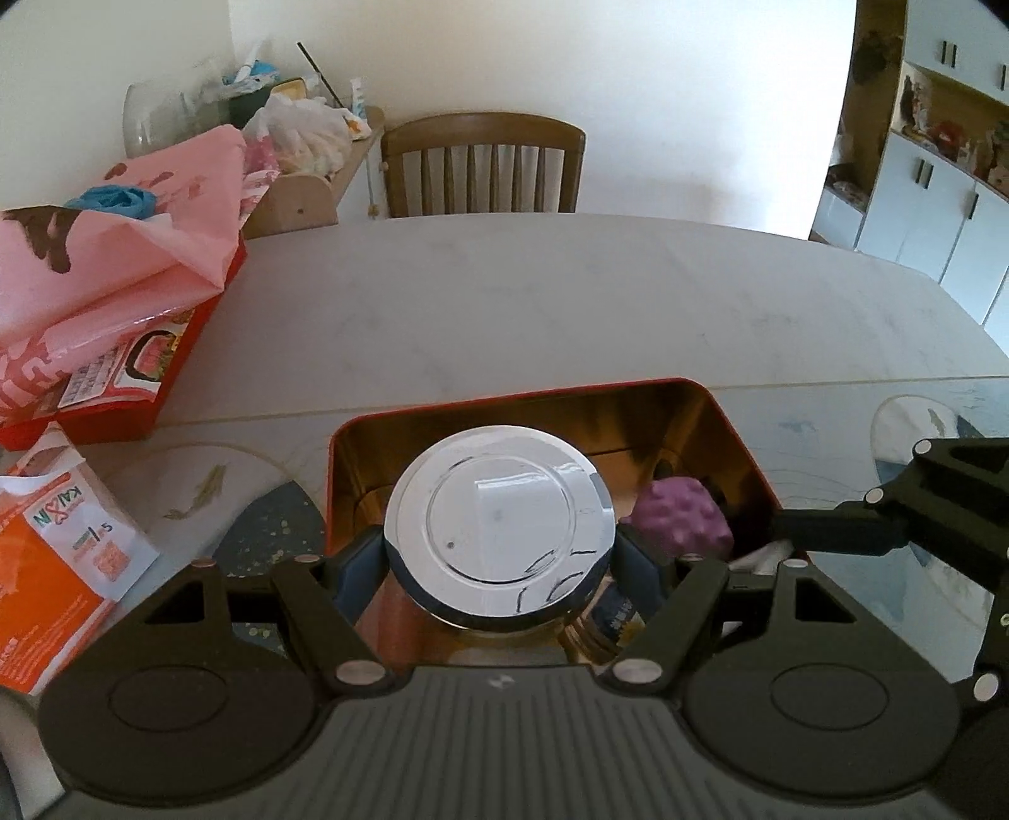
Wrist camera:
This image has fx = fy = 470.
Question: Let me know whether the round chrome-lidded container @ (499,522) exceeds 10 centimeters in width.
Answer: Nope

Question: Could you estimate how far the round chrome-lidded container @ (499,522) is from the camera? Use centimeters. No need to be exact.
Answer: 14

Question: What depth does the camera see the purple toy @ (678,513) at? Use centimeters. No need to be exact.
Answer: 18

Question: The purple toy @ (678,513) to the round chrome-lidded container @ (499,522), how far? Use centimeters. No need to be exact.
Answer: 8

